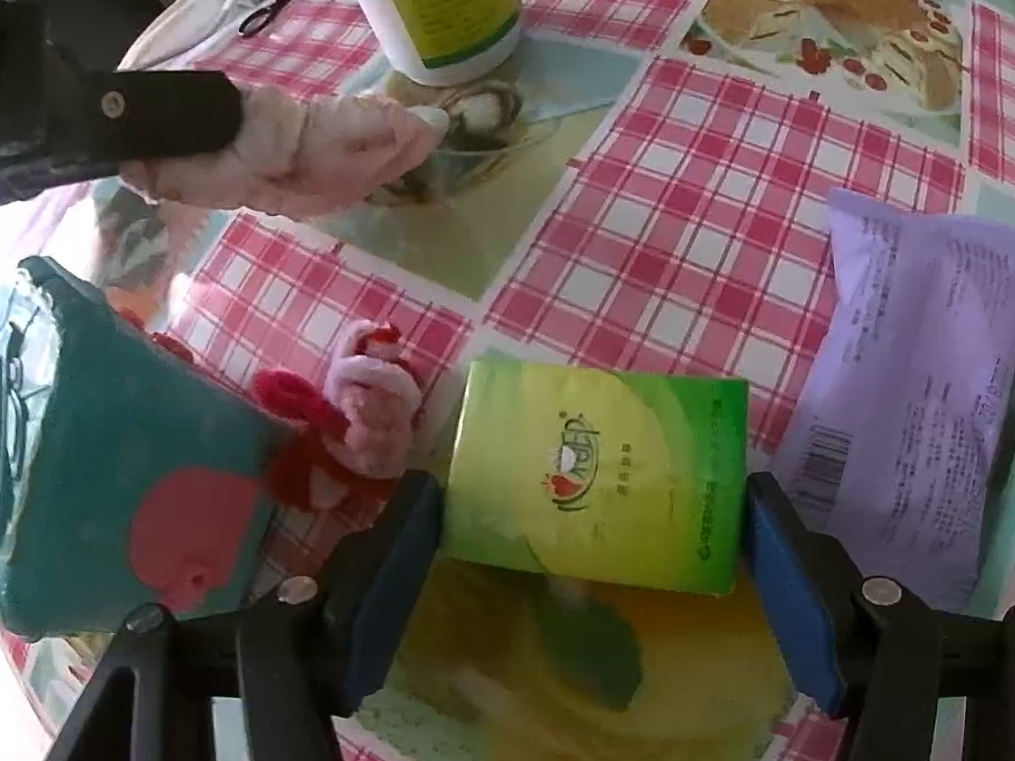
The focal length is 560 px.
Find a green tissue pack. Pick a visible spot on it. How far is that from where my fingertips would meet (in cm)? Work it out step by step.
Where the fingertips would meet: pixel (587, 486), depth ~ 12.9 cm
Green tissue pack: pixel (602, 465), depth ~ 11.4 cm
Forward = object depth - fingertip depth = 11.4 - 12.9 = -1.5 cm
Right of the fingertips ~ 0.3 cm
Down from the fingertips ~ -0.9 cm
Straight-line distance = sqrt(forward**2 + right**2 + down**2) = sqrt((-1.5)**2 + 0.3**2 + (-0.9)**2) = 1.8 cm
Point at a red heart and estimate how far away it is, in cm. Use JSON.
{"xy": [195, 534], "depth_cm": 10.6}
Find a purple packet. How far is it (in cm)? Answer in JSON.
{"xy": [920, 401], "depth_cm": 11.4}
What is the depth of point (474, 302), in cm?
15.9
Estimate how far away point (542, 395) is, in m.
0.122
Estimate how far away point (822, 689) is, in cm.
6.3
